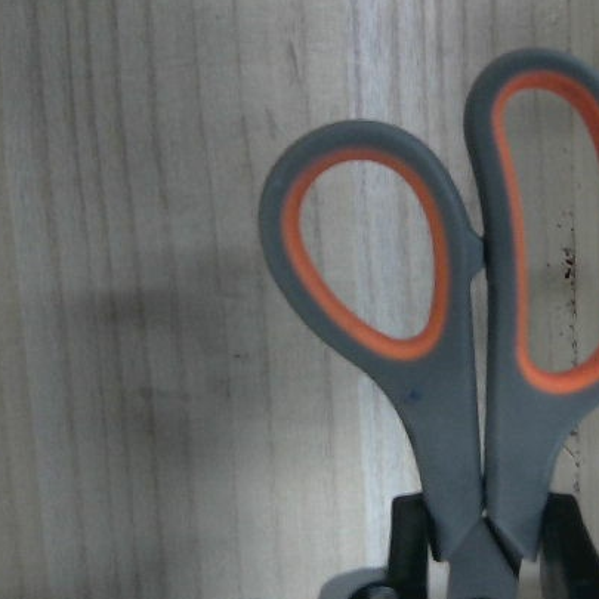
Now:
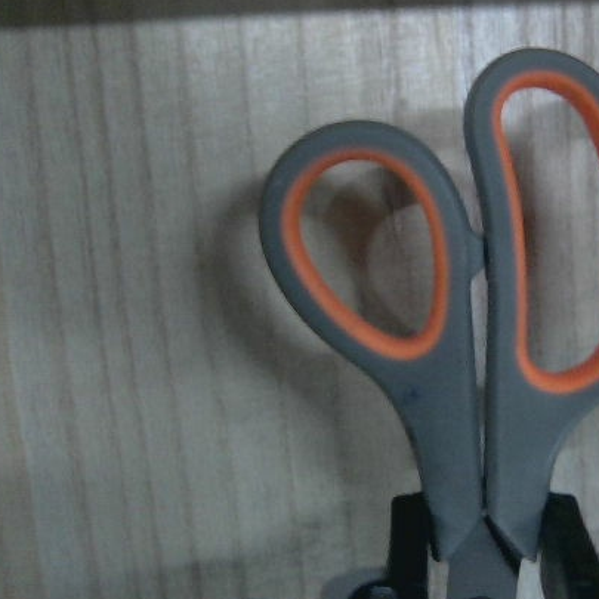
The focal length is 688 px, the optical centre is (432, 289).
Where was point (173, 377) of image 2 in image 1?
[130, 178]
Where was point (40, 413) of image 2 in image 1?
[26, 201]
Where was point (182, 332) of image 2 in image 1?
[137, 143]
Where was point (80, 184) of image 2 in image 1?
[65, 28]
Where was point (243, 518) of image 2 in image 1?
[180, 289]
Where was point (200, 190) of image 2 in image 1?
[154, 37]
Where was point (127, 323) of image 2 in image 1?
[96, 134]
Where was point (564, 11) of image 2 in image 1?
out of view
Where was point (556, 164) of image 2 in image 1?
[415, 33]
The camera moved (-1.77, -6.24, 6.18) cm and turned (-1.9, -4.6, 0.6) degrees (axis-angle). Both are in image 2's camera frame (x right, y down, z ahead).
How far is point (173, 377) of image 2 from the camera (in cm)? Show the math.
Same point in image 1: (130, 178)
Lens distortion: small
Without the rotation = (130, 178) rotated by (1.9, 4.6, -0.6) degrees = (191, 161)
Disparity in y = 161 - 377 = -216 px
Pixels from centre = 161 - 289 = -128 px
Depth = (focal length · move down - pixels from centre · move ahead) / disparity = (688 · (-6.24) - (-128) · 6.18) / (-216) = (-4293.12 - (-791.04)) / (-216) = -3502.08 / (-216) = 16.2 cm
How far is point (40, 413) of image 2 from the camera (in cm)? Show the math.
Same point in image 1: (26, 201)
Lens distortion: small
Without the rotation = (26, 201) rotated by (1.9, 4.6, -0.6) degrees = (95, 186)
Disparity in y = 186 - 413 = -227 px
Pixels from centre = 186 - 289 = -103 px
Depth = (focal length · move down - pixels from centre · move ahead) / disparity = (688 · (-6.24) - (-103) · 6.18) / (-227) = (-4293.12 - (-636.54)) / (-227) = -3656.58 / (-227) = 16.1 cm
